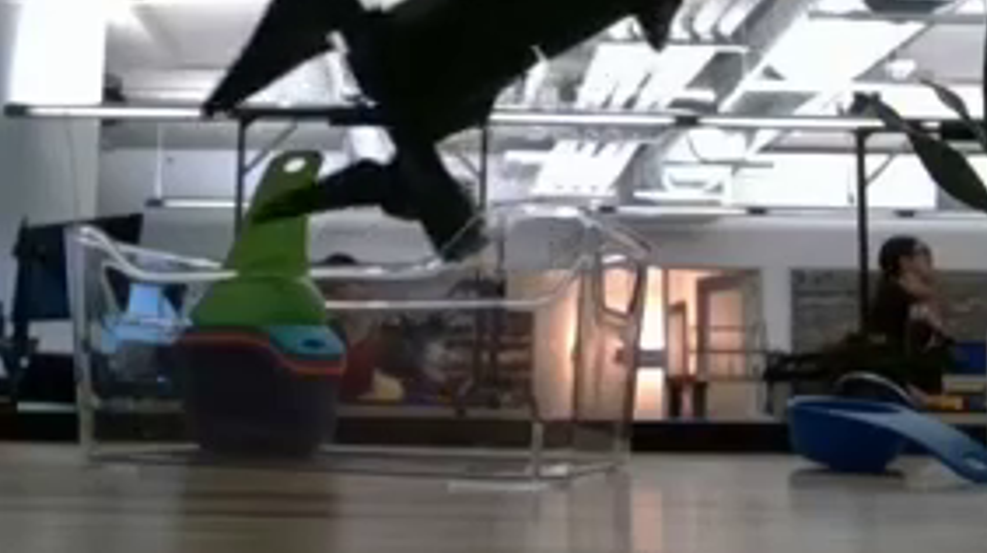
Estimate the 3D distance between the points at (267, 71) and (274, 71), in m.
0.006
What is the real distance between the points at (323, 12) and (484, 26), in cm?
8.0
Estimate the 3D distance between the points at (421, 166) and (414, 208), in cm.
3.4
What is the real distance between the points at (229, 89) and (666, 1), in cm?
21.0
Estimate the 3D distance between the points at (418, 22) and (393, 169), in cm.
6.8
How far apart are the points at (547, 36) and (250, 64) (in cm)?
14.2
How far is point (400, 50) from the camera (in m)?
0.515
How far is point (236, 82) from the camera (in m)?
0.549
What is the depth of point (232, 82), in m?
0.550
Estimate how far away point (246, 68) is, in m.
0.544
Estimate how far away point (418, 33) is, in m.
0.513
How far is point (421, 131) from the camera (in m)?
0.537
